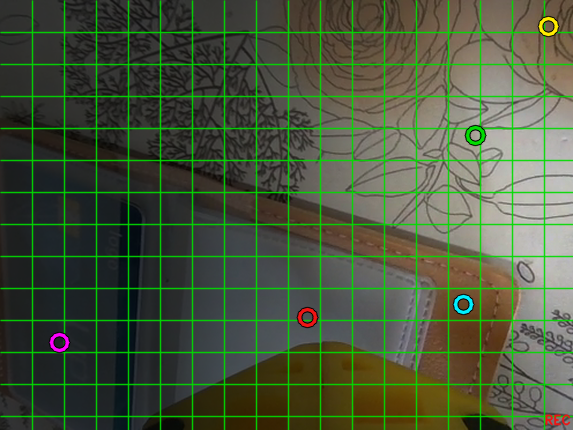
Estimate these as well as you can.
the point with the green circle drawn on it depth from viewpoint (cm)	8.4
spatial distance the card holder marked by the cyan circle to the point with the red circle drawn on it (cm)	3.5
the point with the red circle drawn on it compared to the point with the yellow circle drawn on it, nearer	point with the yellow circle drawn on it
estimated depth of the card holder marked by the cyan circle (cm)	9.0
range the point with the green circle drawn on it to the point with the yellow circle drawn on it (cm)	2.2
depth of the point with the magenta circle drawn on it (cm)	14.5
